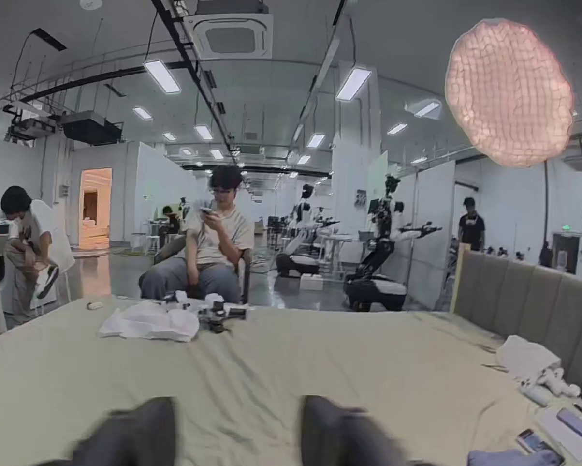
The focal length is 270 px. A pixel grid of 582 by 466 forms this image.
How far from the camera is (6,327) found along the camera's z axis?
1.04 m

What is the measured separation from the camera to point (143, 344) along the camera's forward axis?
2.250 ft

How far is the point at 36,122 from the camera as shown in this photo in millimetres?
4537

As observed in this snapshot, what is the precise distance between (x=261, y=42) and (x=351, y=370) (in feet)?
12.47

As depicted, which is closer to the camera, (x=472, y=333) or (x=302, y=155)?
(x=472, y=333)

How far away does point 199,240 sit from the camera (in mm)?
1693

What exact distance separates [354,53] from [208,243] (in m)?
6.17

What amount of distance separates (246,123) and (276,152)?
1.31m

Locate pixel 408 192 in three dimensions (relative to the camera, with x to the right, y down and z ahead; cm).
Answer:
(177.4, -64.6, 393.6)

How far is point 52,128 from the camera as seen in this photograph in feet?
16.80

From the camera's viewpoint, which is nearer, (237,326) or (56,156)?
(237,326)

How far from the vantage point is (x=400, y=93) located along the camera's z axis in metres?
6.86

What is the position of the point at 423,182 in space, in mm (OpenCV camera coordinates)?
(1817, -726, 3507)

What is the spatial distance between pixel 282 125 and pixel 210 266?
782.0cm

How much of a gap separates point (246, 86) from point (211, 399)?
8233 millimetres

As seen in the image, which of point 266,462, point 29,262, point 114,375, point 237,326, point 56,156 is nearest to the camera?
point 266,462

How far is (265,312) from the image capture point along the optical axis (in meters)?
1.14

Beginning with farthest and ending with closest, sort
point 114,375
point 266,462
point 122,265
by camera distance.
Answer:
point 122,265, point 114,375, point 266,462

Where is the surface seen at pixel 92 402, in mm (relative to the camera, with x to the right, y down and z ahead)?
(-396, 338, 376)

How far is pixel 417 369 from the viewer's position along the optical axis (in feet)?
2.35

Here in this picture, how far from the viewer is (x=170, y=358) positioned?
63.5cm

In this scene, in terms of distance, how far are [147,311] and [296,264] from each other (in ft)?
11.55

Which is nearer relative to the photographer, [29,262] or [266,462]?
[266,462]
